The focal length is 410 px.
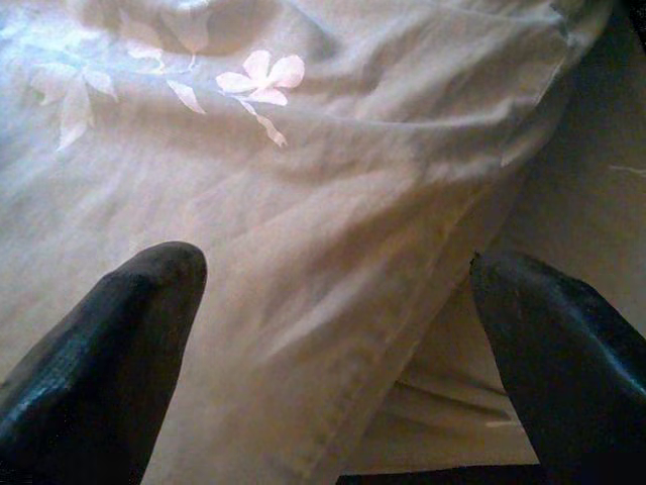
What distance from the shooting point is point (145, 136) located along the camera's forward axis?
161mm

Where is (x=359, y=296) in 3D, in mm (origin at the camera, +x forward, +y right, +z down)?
(159, 14, 22)

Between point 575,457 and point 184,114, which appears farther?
point 184,114

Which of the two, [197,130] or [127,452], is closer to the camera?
[127,452]

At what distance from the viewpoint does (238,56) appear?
0.174 m

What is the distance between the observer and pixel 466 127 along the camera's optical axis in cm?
17.3

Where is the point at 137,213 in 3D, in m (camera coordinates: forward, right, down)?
(0.153, -0.071, -0.010)

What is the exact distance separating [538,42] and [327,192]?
0.128 meters

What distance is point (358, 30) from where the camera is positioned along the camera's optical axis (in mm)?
177

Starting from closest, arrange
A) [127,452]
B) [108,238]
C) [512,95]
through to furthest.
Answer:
[127,452] < [108,238] < [512,95]

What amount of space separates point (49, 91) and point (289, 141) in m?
0.106

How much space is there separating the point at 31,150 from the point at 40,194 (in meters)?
0.021

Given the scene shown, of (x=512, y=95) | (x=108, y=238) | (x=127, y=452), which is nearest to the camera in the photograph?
(x=127, y=452)

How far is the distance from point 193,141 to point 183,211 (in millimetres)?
29

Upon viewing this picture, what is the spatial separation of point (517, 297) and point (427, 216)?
0.292 ft

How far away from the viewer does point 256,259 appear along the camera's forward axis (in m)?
0.151

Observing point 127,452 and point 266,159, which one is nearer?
point 127,452

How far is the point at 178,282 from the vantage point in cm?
8.3

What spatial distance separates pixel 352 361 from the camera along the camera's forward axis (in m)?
0.160

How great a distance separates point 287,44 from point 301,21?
1.4 centimetres

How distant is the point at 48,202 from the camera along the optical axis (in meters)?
0.153

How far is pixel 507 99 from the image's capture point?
182 millimetres

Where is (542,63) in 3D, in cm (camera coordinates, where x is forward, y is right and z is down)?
(19.0, 10.4, -8.4)
